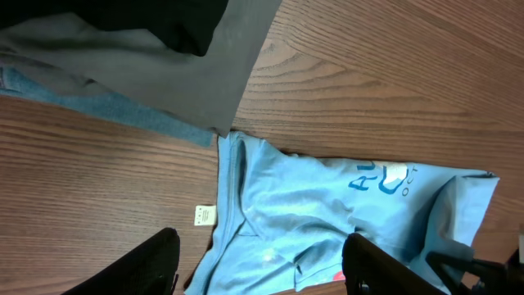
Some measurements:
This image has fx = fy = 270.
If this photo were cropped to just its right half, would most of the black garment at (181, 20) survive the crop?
no
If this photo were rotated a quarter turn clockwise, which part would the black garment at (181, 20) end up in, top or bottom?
top
